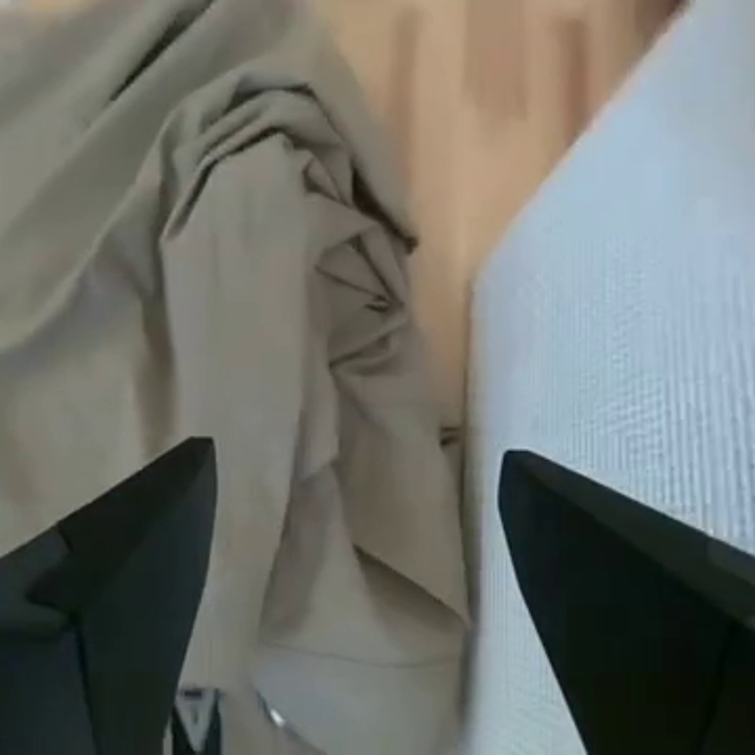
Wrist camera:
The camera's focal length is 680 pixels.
which way from the gripper is the khaki garment at pixel column 170, row 233 in the image, left or right? Answer: left
If the gripper has to avoid the khaki garment at pixel column 170, row 233, which way should it move vertically in the image, up or down? Answer: down
